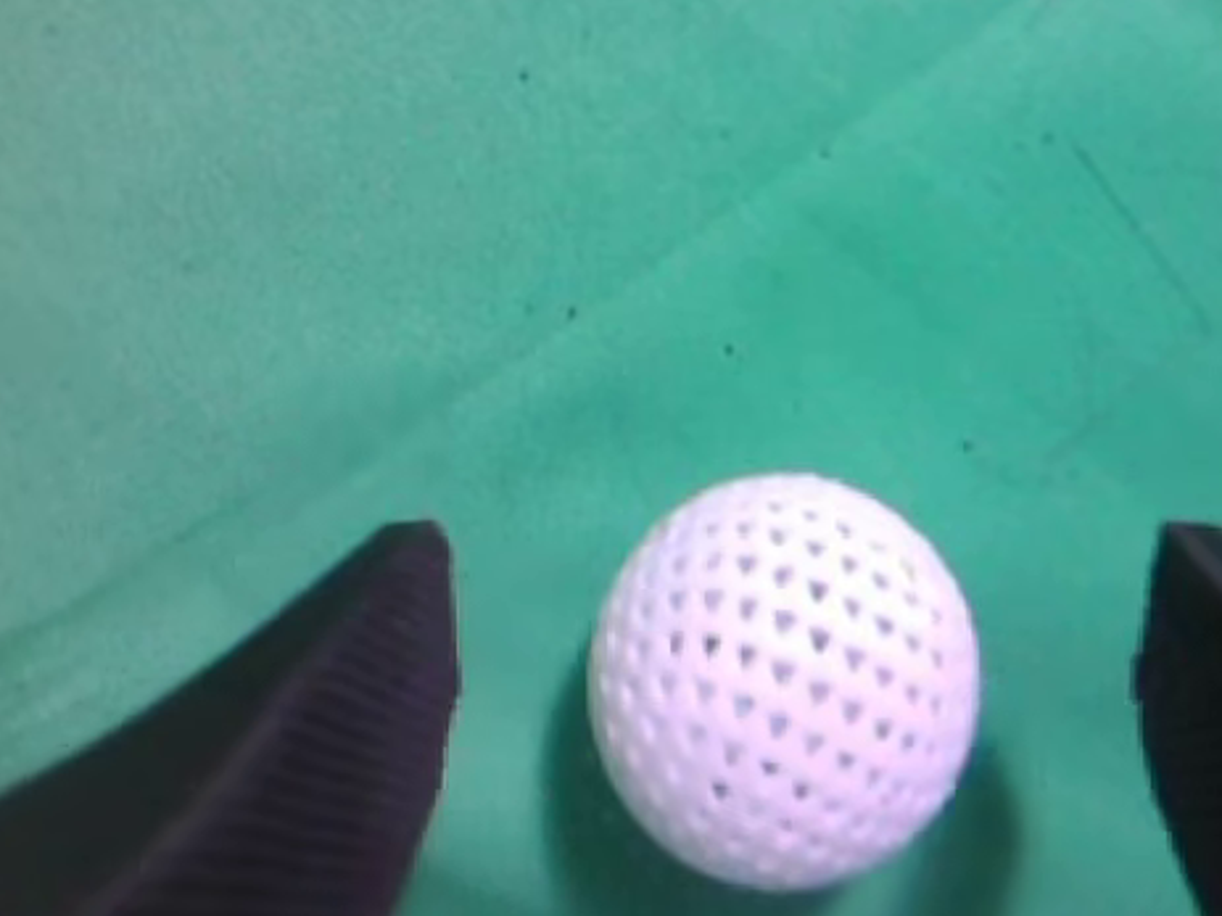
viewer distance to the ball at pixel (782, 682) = 119 mm
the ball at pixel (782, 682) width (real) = 39 mm
